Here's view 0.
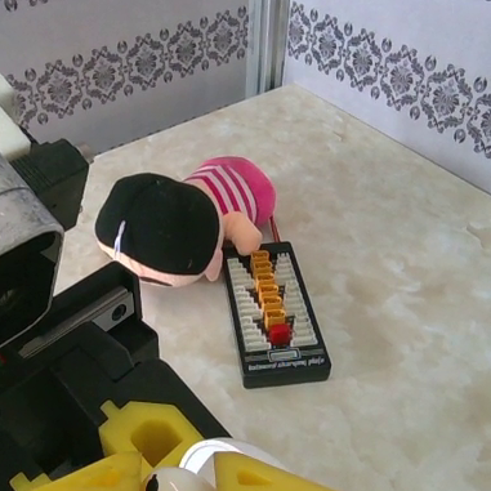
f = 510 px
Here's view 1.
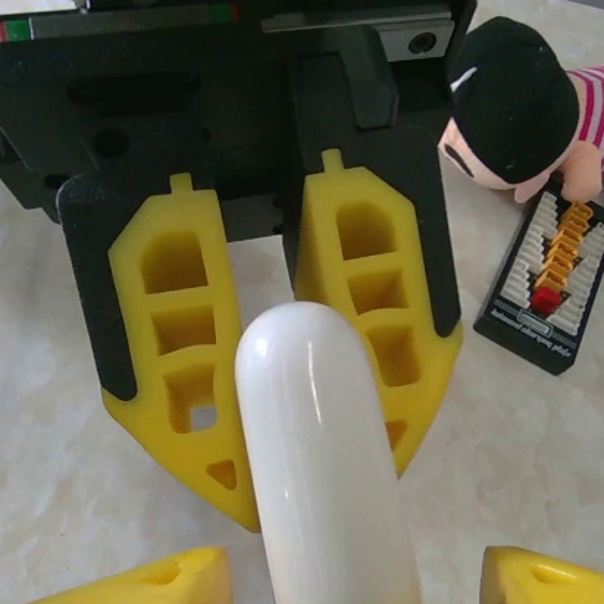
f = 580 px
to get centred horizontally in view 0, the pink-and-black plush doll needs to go right.
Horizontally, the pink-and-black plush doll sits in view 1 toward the right.
